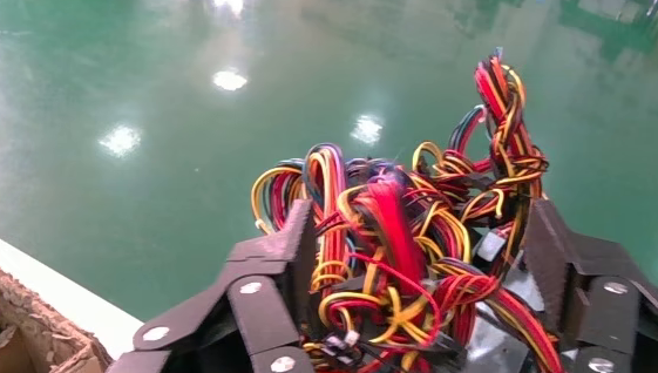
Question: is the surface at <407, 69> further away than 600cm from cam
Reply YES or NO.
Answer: NO.

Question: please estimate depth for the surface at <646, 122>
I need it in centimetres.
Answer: 288.1cm.

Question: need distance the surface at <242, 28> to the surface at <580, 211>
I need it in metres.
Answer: 2.084m.

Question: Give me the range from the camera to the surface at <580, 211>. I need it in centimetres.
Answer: 221.4cm.

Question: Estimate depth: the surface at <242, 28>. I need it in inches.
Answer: 119.1in.

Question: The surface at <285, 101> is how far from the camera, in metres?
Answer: 2.488m.

